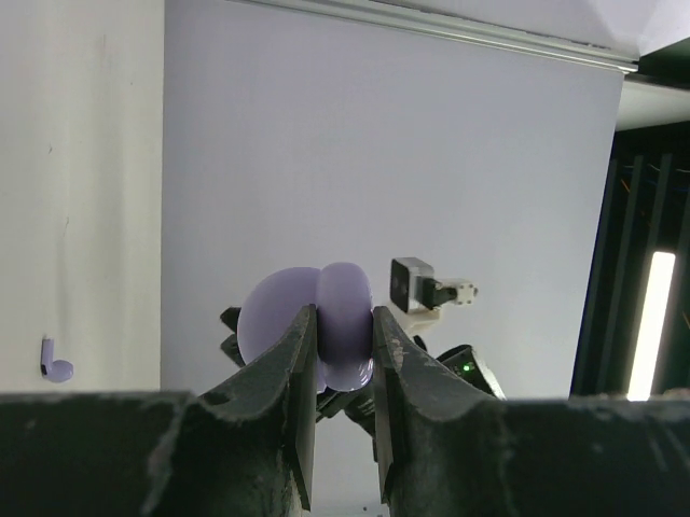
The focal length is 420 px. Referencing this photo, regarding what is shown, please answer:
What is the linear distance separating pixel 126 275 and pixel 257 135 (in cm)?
36.3

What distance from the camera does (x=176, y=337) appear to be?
76.2cm

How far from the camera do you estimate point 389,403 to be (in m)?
0.068

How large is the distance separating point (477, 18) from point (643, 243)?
6.217 ft

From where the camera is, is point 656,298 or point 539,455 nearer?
point 539,455

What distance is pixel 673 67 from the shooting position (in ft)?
4.118

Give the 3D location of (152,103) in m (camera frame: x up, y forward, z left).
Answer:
(0.210, 0.570, 0.272)

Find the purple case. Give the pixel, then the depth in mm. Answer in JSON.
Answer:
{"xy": [278, 312], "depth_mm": 154}

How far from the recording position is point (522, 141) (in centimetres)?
87.1

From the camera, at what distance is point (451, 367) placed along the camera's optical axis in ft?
1.193

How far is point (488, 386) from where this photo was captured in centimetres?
34.6

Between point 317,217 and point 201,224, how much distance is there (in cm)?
20.8

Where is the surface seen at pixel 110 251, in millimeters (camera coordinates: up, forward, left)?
(6, 419, 242)

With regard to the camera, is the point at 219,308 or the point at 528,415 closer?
the point at 528,415

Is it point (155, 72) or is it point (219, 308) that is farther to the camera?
point (219, 308)

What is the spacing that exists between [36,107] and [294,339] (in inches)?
10.39

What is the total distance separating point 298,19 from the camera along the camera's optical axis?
2.381 ft

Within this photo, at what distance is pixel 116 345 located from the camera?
1.486 ft
